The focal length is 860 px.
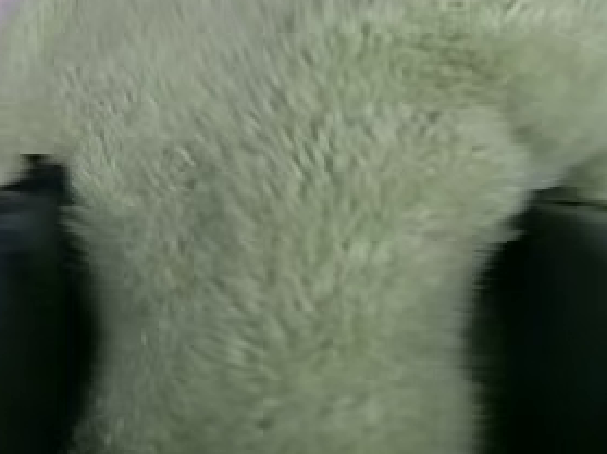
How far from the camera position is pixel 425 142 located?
0.249ft

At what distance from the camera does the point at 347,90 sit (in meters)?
0.075

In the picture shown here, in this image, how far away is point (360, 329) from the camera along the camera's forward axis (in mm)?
73

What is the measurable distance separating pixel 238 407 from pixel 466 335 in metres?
0.021

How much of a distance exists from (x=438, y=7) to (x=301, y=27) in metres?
0.012

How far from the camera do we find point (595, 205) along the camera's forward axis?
3.36 inches

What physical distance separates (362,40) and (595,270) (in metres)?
0.027

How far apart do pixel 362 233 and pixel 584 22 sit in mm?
32

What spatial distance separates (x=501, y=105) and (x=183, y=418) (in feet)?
0.130

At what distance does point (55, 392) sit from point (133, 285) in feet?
0.038

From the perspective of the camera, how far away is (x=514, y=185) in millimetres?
81

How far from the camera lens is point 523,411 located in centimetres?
8.0

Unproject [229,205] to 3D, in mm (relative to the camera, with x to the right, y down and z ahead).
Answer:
(-7, -2, 75)

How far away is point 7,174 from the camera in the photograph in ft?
0.284

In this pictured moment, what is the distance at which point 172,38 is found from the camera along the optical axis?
83 mm

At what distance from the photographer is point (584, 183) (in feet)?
0.289

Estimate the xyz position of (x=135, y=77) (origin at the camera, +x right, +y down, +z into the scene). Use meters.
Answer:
(-0.017, -0.015, 0.083)

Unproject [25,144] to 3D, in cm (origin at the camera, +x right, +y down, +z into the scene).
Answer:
(-3.0, -0.9, 8.9)
